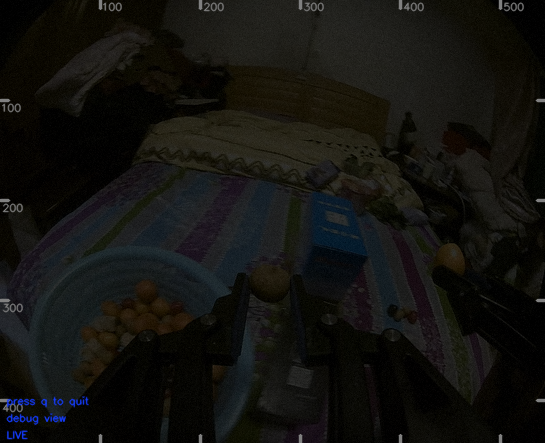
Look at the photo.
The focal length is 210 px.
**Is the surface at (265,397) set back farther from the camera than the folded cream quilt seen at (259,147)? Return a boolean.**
False

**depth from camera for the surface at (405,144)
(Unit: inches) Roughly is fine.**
Its depth is about 59 inches.

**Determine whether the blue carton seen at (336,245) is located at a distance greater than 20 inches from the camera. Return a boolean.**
False

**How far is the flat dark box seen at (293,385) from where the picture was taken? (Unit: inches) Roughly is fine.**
That's 7 inches.

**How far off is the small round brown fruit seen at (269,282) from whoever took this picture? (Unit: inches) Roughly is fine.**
The small round brown fruit seen at (269,282) sits about 4 inches away.

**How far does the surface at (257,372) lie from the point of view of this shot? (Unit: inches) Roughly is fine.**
Its depth is about 11 inches.

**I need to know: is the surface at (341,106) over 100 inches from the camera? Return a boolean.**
False

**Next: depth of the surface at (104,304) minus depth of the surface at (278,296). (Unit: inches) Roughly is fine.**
About 6 inches.

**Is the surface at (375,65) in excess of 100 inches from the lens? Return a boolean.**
False

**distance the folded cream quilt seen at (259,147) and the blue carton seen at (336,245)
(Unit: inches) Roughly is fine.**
roughly 32 inches

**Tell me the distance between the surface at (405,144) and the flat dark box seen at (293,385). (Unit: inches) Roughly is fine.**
About 78 inches, straight-line.

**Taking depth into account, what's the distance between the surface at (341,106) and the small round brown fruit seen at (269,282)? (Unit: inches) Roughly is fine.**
approx 73 inches

